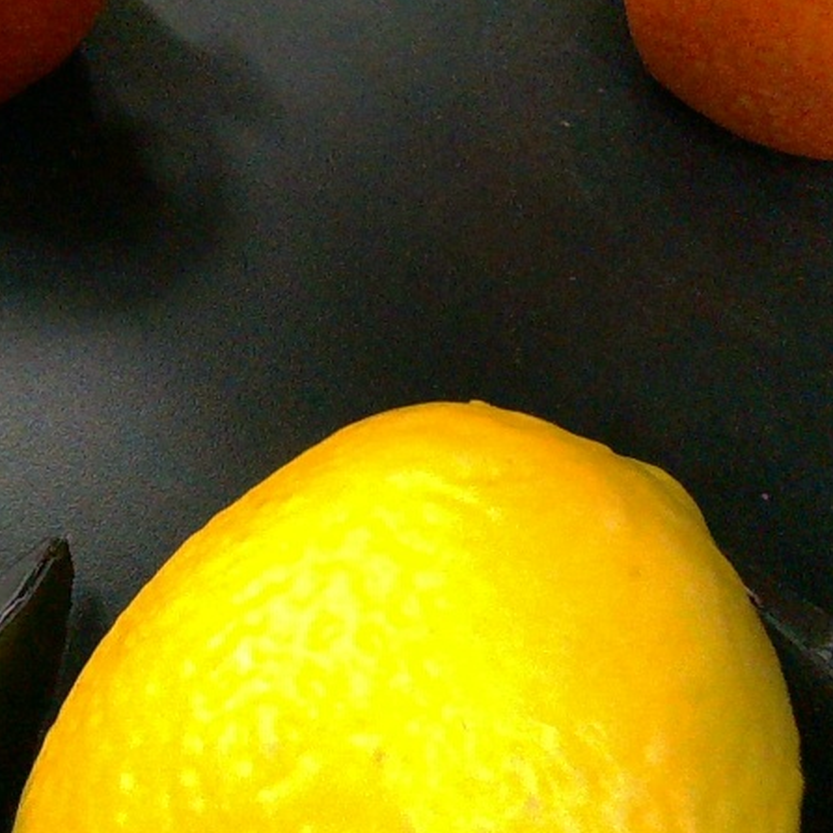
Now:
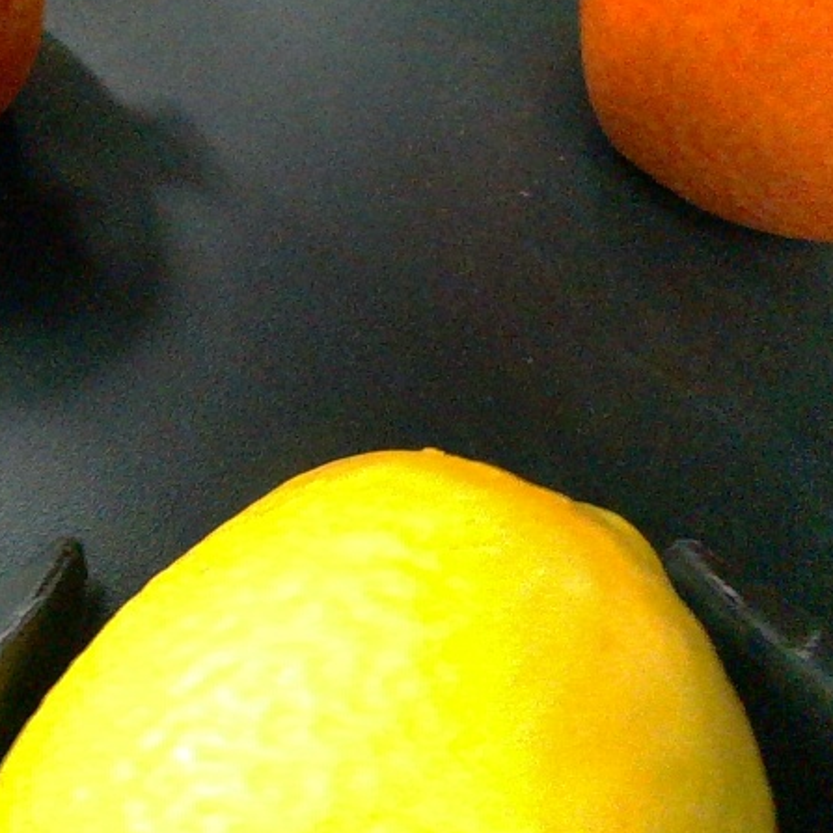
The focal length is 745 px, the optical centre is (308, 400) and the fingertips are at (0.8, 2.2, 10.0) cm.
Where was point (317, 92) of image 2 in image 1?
[366, 27]
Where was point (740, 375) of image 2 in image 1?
[776, 293]
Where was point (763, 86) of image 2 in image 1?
out of view
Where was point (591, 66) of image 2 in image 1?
out of view
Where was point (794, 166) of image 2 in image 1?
[828, 80]
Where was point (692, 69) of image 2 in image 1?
out of view
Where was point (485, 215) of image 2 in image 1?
[527, 144]
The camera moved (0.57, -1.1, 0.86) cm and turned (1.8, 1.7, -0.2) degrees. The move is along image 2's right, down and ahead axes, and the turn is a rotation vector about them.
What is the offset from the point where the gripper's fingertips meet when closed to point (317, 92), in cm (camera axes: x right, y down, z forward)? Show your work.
Same point in image 1: (366, 27)
Lens distortion: small
Without the rotation = (366, 27) rotated by (-1.8, -1.7, 0.2) degrees = (344, 57)
Parallax in y = 57 - 92 = -35 px
Pixels from centre = 57 - 400 = -343 px
Depth = (focal length * move down - pixels from centre * move ahead) / parallax = (745 * (-1.1) - (-343) * 0.86) / (-35) = (-819.5 - (-294.98)) / (-35) = -524.52 / (-35) = 15.0 cm
Right of the camera = (x - centre x) * depth / focal length = (317 - 308) * 15.0 / 745 = 0.2 cm
Down from the camera = (y - centre y) * depth / focal length = (92 - 400) * 15.0 / 745 = -6.2 cm
From the fingertips = (right, down, depth) - fingertips = (0.2, -6.2, 15.0) - (0.8, 2.2, 10.0) = (-0.6, -8.4, 5.0) cm
Between the fingers? no
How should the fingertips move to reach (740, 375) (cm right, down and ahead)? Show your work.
Same point in image 1: (776, 293)
Lens distortion: small
Without the rotation = (776, 293) rotated by (-1.8, -1.7, 0.2) degrees = (744, 320)
Parallax in y = 320 - 375 = -55 px
Pixels from centre = 320 - 400 = -80 px
Depth = (focal length * move down - pixels from centre * move ahead) / parallax = (745 * (-1.1) - (-80) * 0.86) / (-55) = (-819.5 - (-68.8)) / (-55) = -750.7 / (-55) = 13.6 cm
Right of the camera = (x - centre x) * depth / focal length = (740 - 308) * 13.6 / 745 = 7.9 cm
Down from the camera = (y - centre y) * depth / focal length = (375 - 400) * 13.6 / 745 = -0.5 cm
From the fingertips = (right, down, depth) - fingertips = (7.9, -0.5, 13.6) - (0.8, 2.2, 10.0) = (7.1, -2.7, 3.6) cm
Between the fingers? no
